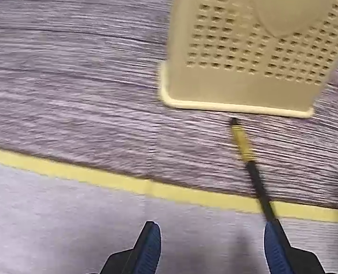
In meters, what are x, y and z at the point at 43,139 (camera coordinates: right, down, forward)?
(-0.084, 0.001, 0.180)

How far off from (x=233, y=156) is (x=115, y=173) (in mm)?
77

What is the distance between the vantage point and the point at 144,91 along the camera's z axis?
22.3 centimetres

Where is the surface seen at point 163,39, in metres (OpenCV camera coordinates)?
(-0.008, -0.100, 0.286)

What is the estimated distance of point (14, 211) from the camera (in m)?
0.14

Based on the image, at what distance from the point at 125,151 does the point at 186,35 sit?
0.08m

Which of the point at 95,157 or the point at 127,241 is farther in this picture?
the point at 95,157

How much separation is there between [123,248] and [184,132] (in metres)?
0.09

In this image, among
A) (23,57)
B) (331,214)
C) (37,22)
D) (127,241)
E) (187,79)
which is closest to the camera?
(127,241)

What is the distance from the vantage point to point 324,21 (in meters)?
0.16

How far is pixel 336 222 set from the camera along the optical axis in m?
0.16

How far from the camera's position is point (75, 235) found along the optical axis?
0.14 meters

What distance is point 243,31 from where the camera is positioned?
17.2cm

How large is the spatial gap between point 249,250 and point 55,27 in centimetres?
28.5

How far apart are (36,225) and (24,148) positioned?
0.186ft

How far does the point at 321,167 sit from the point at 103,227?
0.15m

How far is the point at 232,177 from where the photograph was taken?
0.18 m

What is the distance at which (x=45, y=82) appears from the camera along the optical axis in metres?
0.22

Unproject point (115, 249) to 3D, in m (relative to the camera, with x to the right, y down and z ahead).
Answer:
(-0.028, 0.056, 0.137)

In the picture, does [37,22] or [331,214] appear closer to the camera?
[331,214]

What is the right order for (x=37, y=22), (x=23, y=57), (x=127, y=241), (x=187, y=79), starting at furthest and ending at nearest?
(x=37, y=22) > (x=23, y=57) > (x=187, y=79) > (x=127, y=241)

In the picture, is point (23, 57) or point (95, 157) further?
point (23, 57)

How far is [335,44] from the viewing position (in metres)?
0.17
